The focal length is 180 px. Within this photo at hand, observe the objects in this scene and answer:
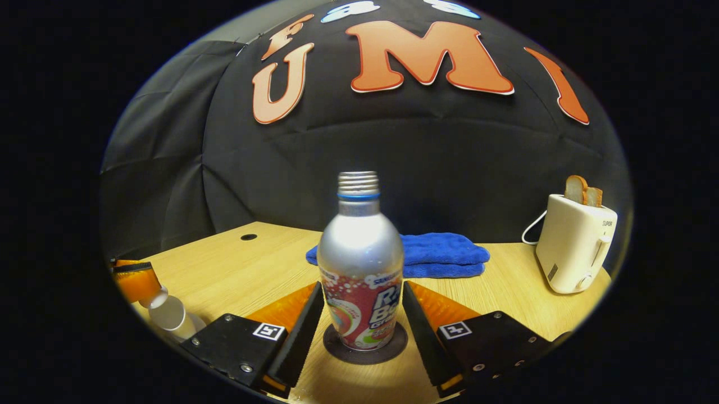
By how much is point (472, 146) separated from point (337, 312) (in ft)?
1.243

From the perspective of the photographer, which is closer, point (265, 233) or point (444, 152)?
point (444, 152)

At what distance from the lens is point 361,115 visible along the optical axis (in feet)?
1.180

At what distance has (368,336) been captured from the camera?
0.112 metres

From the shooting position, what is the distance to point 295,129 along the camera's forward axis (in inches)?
17.12

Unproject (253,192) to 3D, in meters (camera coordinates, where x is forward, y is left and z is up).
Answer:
(0.588, 0.403, 0.059)

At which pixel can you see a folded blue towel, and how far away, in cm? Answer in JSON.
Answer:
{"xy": [438, 256], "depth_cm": 28.9}

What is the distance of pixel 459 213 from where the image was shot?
0.365 meters

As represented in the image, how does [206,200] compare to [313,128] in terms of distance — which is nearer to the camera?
[313,128]

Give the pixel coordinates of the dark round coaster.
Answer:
(365, 356)

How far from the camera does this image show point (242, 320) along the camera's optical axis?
0.065 metres

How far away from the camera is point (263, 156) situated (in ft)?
1.665

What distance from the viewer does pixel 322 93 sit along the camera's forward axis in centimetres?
37.0

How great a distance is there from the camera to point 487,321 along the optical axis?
61mm

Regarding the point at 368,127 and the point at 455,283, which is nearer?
the point at 455,283

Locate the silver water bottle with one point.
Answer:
(359, 252)

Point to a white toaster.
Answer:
(573, 246)

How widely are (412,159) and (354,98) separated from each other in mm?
209

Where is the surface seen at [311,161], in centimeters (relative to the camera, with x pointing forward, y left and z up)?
(45.7, 13.4, 13.6)

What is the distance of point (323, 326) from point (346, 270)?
160 millimetres

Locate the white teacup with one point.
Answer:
(171,317)

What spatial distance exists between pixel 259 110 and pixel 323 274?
64.6 cm

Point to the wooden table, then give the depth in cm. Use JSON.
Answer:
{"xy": [236, 269], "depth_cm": 30.1}
